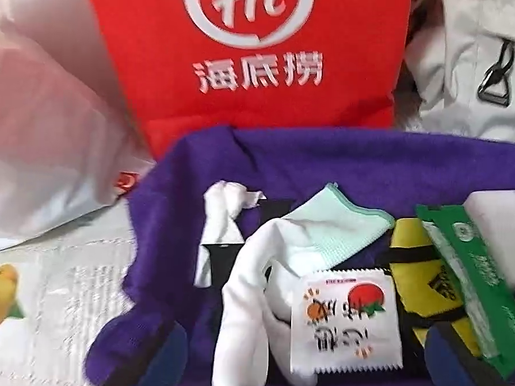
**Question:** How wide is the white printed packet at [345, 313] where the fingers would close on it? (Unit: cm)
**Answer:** 6.4 centimetres

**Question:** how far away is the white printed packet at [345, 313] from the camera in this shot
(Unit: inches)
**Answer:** 8.1 inches

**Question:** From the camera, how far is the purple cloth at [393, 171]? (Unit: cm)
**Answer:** 30.0 centimetres

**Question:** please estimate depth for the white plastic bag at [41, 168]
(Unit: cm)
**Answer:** 20.9 centimetres

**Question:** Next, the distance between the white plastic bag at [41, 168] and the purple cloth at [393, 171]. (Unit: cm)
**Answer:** 29.0 centimetres

